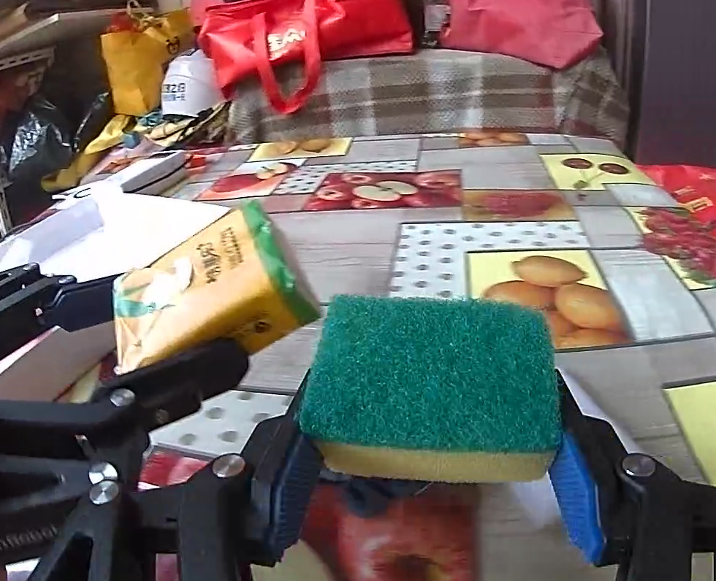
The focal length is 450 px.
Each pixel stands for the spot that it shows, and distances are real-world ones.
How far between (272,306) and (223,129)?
2.903 feet

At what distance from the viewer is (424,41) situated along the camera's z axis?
80.9 centimetres

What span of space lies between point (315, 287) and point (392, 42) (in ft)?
1.949

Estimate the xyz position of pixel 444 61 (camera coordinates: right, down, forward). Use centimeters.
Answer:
(13.5, -38.4, 67.7)

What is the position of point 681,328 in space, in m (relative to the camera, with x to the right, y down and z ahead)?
(0.194, 0.027, 0.222)

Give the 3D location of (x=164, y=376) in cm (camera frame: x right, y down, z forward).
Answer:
(-5.8, 2.6, 12.3)

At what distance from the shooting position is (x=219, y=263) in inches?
5.86

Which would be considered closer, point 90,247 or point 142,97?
point 90,247

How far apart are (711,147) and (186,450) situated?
883 mm

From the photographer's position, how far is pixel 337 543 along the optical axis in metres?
0.157

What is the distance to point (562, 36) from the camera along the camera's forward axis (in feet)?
1.855

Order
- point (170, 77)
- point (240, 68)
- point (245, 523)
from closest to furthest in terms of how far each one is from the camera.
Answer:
point (245, 523) < point (240, 68) < point (170, 77)

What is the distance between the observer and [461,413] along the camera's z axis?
0.306 ft

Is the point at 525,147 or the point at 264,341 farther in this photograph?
the point at 525,147

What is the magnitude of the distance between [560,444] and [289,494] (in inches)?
2.24

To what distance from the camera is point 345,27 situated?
676 millimetres

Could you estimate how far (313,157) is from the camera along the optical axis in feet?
2.011

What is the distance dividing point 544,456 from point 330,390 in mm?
50

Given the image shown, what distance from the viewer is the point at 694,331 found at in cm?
21.8

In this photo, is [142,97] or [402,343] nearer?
[402,343]

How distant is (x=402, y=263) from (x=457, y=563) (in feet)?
0.764

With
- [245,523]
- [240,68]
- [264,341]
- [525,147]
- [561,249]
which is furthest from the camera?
[240,68]

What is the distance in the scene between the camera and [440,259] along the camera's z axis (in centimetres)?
33.9
